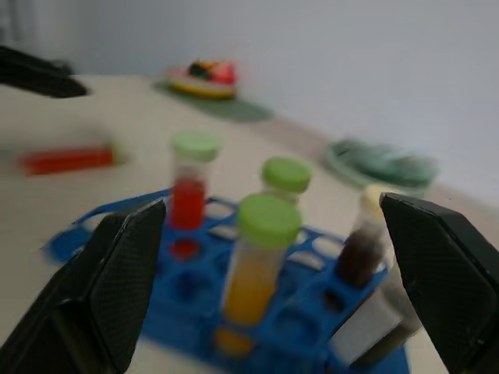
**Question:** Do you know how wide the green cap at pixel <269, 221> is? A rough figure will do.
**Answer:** 0.03 m

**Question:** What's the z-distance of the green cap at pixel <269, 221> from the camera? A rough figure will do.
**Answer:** 0.15 m

